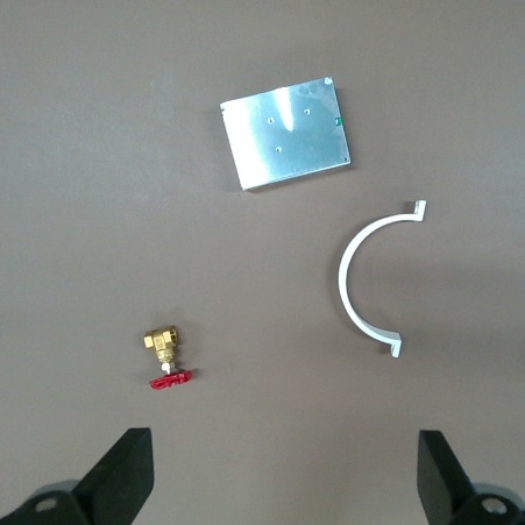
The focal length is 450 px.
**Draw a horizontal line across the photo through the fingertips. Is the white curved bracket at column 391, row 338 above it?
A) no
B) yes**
B

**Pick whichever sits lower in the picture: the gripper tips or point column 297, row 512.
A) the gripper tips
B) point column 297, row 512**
B

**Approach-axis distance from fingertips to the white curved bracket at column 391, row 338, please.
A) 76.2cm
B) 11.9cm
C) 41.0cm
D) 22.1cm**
C

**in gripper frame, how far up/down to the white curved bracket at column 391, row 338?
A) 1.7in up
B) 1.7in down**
B

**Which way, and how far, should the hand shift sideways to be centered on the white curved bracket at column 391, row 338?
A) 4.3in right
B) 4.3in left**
A

